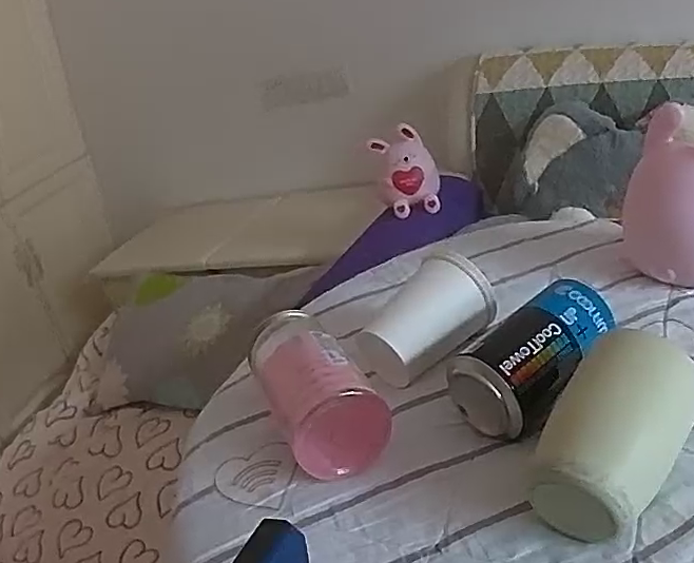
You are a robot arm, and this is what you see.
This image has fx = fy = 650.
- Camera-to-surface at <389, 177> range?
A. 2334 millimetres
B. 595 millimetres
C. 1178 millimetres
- C. 1178 millimetres
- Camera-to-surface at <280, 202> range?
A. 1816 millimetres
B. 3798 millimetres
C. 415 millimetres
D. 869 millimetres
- A. 1816 millimetres
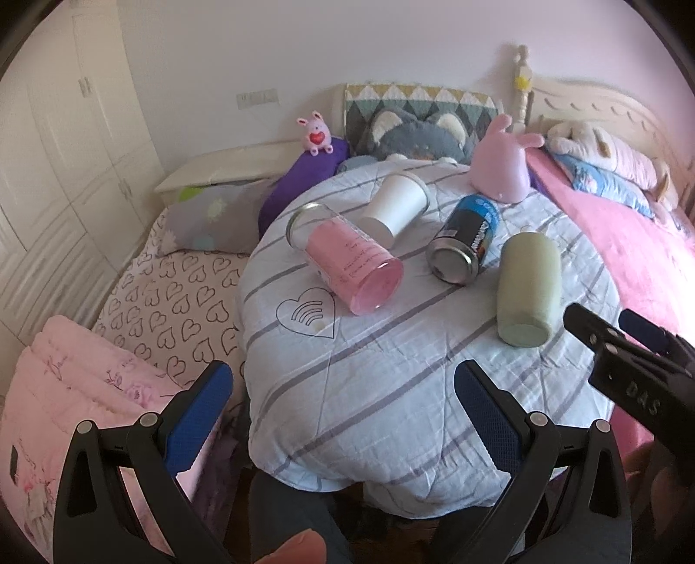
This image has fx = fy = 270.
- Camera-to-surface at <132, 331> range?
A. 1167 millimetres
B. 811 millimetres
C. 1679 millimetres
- B. 811 millimetres
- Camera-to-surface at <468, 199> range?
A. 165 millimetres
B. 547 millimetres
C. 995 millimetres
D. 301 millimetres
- D. 301 millimetres
